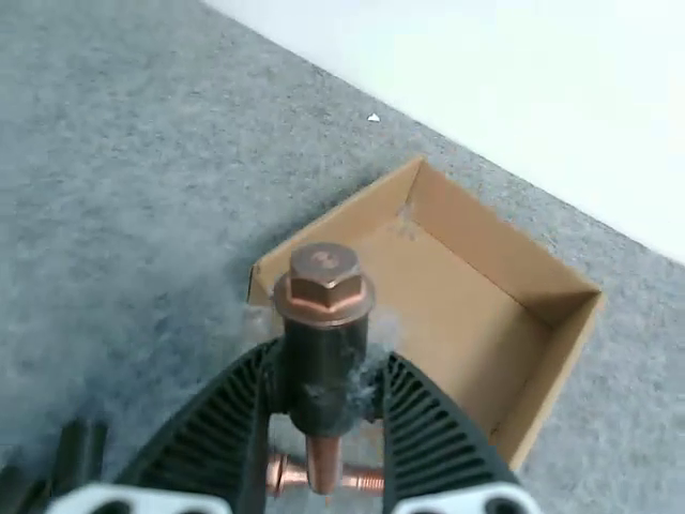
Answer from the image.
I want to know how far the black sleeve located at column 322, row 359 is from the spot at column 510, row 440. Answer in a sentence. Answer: As the crow flies, the black sleeve located at column 322, row 359 to the spot at column 510, row 440 is 6.7 in.
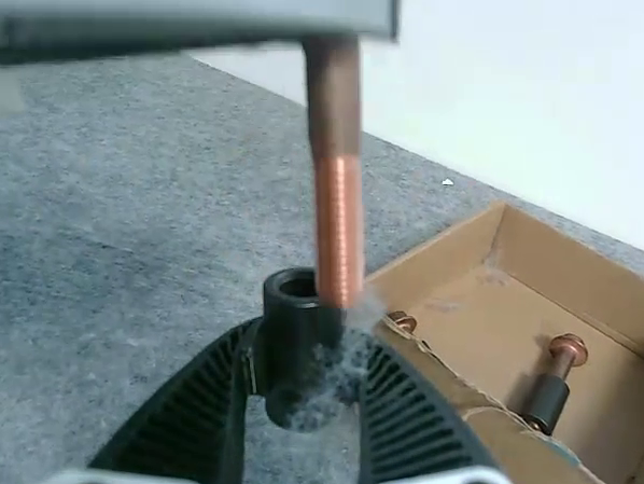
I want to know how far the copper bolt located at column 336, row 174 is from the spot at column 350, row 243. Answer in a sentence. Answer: As the crow flies, the copper bolt located at column 336, row 174 to the spot at column 350, row 243 is 0.6 in.
